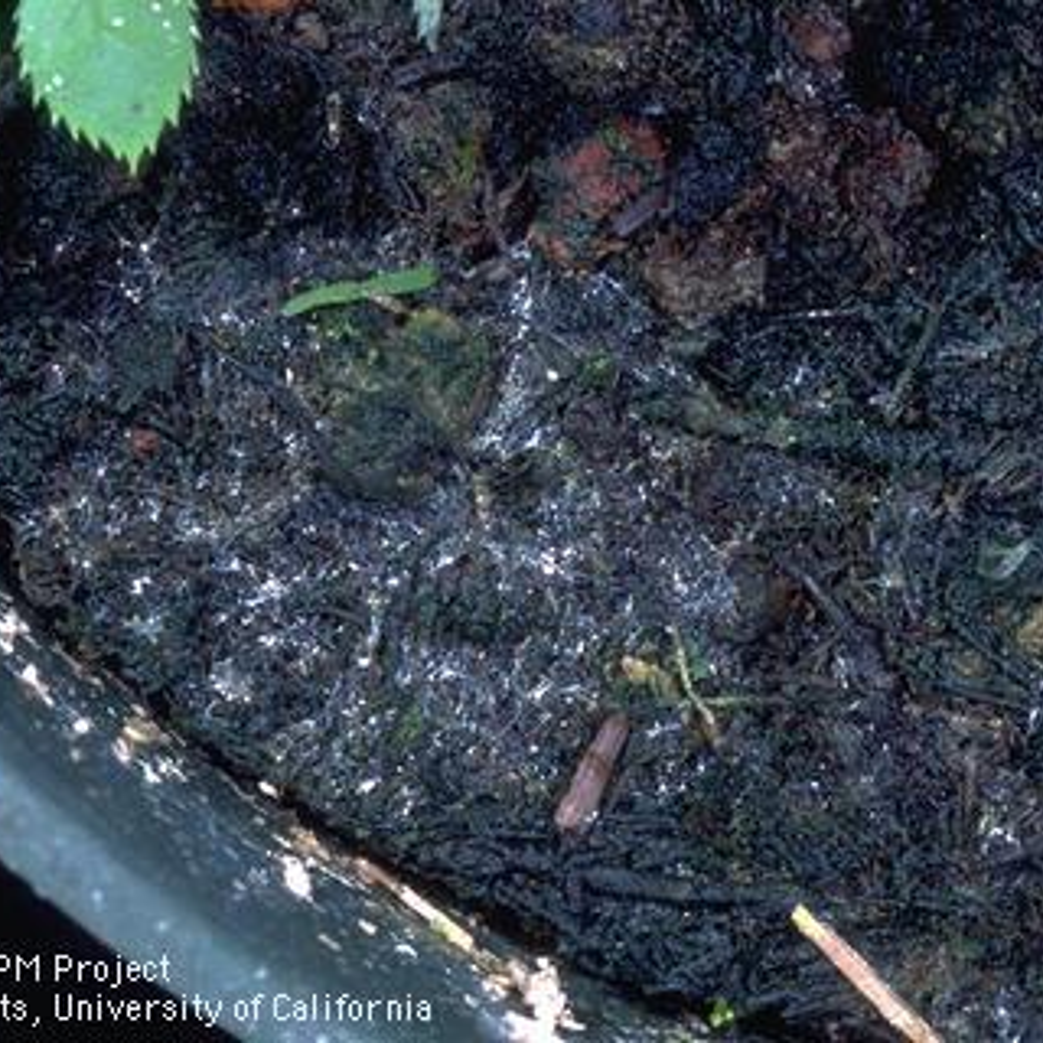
(1) longest dimension the plant debris seen at (363, 288)
(Unit: mm) Just the number.
Solution: 21
(2) So how far away from us is the plant debris seen at (363, 288) in this picture, in mm? Just the number.
Solution: 372
